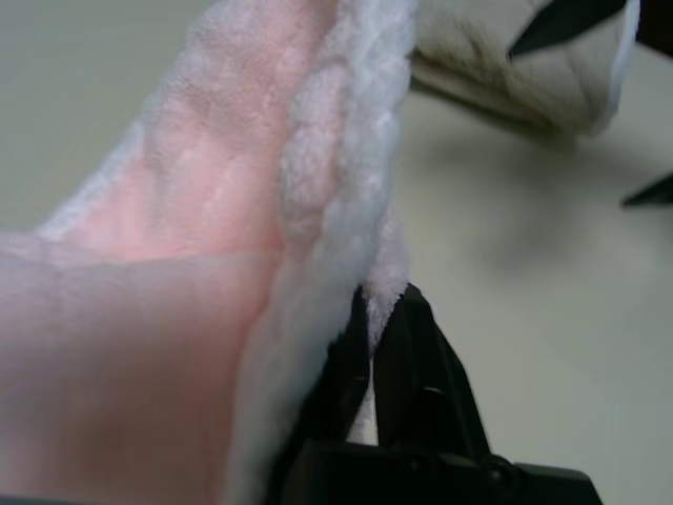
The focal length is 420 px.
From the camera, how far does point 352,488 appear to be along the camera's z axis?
0.067 meters

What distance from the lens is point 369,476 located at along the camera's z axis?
7.0 cm

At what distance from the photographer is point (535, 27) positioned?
6.86 inches

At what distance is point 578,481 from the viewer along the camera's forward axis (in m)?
0.079

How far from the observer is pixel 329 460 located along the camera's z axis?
0.070 metres
